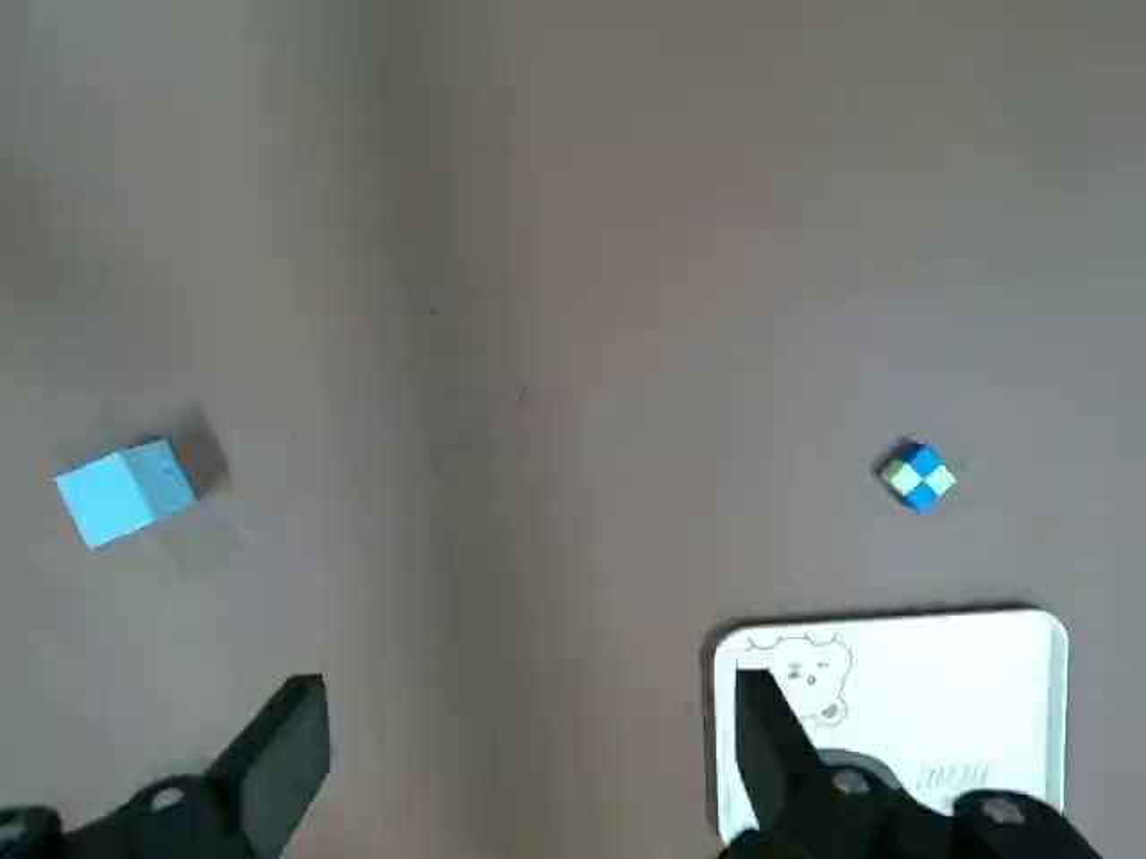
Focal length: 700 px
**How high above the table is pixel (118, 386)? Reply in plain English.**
Its height is 0.0 inches.

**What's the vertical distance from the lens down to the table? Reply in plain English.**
It's 22.5 inches up.

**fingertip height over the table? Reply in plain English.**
The drop is 16.8 inches.

